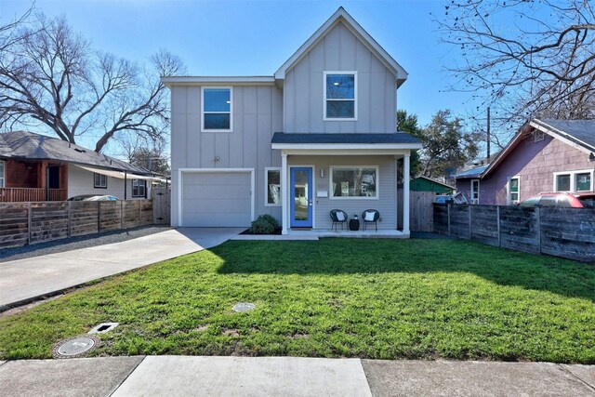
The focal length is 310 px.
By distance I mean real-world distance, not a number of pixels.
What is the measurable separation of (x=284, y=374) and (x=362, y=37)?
11158 millimetres

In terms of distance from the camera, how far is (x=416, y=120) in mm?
29234

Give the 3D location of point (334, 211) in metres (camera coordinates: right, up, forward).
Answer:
(1.28, -0.45, 10.72)

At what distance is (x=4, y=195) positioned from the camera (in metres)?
13.7

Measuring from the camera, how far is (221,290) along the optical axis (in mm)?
4562

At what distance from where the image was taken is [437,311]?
377 centimetres

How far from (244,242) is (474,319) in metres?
6.37

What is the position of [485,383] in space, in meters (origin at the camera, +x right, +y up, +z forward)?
(1.51, -1.48, 2.47)

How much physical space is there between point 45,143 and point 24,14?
12.4m

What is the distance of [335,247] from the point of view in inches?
319

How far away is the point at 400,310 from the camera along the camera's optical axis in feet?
12.6

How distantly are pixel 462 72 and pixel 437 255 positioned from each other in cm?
411

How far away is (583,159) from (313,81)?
32.9ft

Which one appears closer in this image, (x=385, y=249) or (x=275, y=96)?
(x=385, y=249)

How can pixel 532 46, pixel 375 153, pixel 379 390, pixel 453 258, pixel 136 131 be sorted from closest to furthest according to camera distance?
pixel 379 390
pixel 532 46
pixel 453 258
pixel 375 153
pixel 136 131

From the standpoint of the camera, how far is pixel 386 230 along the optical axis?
10953 millimetres

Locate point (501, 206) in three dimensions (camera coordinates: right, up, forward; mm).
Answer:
(5579, -229, 8430)

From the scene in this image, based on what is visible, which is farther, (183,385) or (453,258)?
(453,258)

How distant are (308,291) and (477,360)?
2.28 m

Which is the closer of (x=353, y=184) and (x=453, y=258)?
(x=453, y=258)

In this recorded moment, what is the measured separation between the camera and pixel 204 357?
2.83 meters

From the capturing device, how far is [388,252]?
755 centimetres

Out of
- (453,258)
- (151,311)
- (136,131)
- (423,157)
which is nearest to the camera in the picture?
(151,311)
